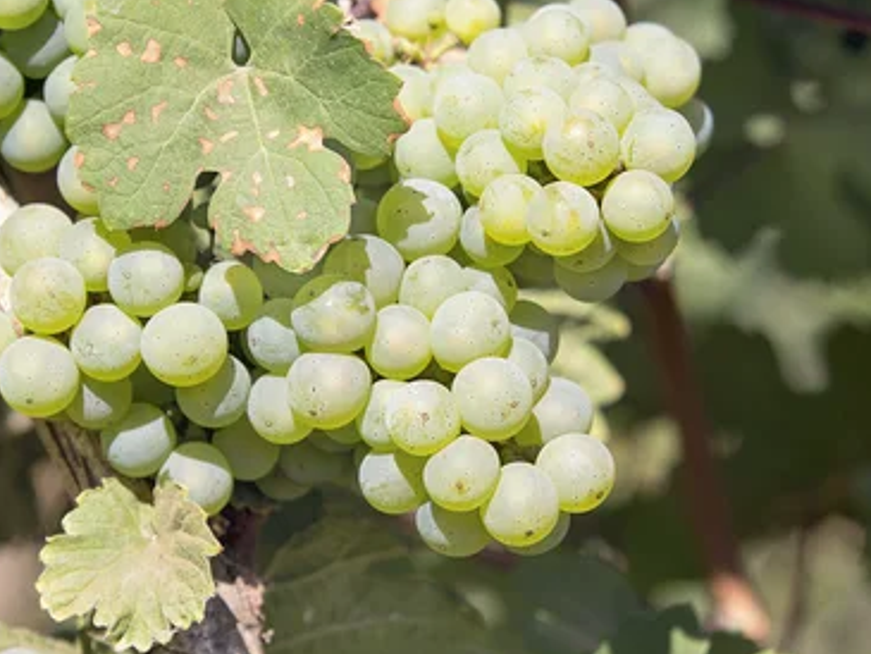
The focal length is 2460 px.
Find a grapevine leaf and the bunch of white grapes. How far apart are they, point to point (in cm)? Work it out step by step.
Grapevine leaf: at (227, 103), depth ~ 43.0 cm
Bunch of white grapes: at (299, 371), depth ~ 42.5 cm
Offset across the image ~ 4.8 cm
Depth offset = 43.0 - 42.5 = 0.5 cm
Straight-line distance = sqrt(offset across the image**2 + depth offset**2) = sqrt(4.8**2 + 0.5**2) = 4.8 cm
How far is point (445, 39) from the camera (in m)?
0.475
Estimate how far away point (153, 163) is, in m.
0.422
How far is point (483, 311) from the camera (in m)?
0.428
